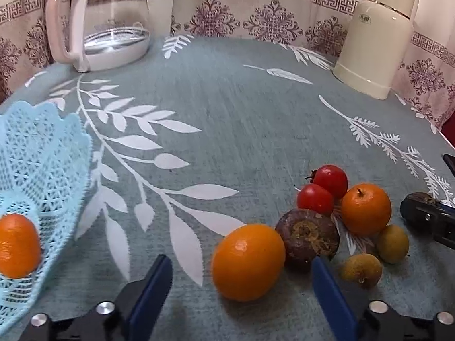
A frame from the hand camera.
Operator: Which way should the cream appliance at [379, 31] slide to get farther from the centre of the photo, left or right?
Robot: Right
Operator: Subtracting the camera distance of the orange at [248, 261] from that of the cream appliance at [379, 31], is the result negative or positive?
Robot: Positive
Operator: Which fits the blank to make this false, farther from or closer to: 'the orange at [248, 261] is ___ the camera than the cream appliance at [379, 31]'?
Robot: Farther from
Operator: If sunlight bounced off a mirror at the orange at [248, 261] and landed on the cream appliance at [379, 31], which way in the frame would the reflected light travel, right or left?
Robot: Right
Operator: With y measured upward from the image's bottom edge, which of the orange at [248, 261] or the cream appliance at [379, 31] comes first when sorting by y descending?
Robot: The cream appliance
